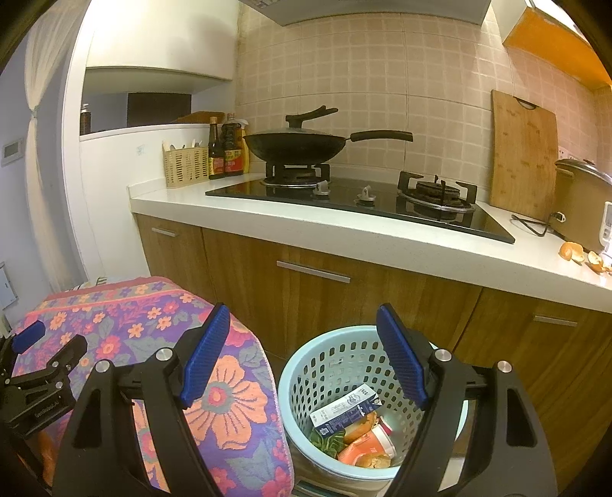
Locate a blue-and-white carton with one point. Not visible? Then just say "n/a".
Answer: (344,411)
Camera distance of the surface at (397,327)? Give it in cm.
Answer: 8.8
Please report the distance between the lens and the black wok. Give it in cm. Not visible? Then just say "n/a".
Answer: 58.6
Give a pixel on the pale blue basket, and its distance along the optical axis in cm. Not visible? Then just say "n/a".
Answer: (306,367), 34.3cm
